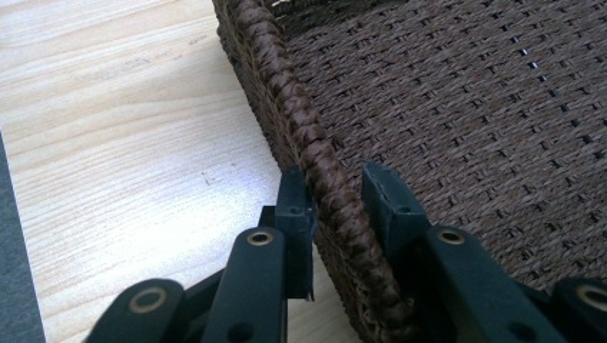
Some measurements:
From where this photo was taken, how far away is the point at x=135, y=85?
Around 0.204 meters
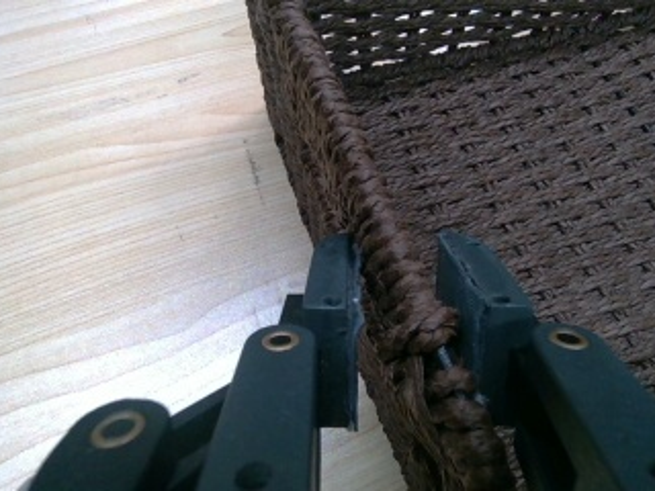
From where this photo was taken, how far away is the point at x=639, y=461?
Around 0.047 meters
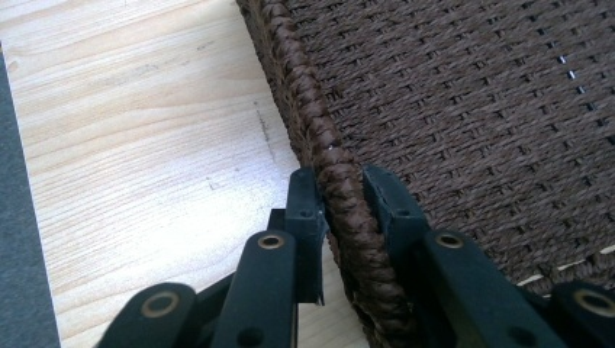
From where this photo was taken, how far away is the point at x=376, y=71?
Around 0.195 meters
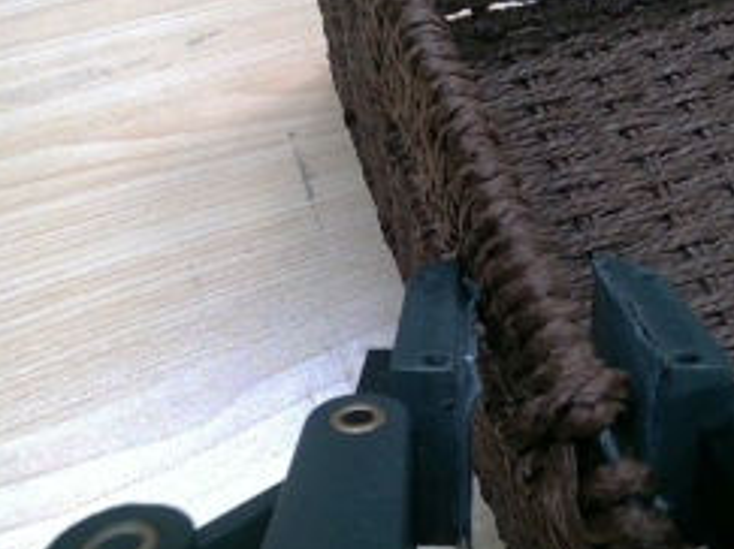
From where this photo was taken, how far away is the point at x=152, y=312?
Around 0.215 meters
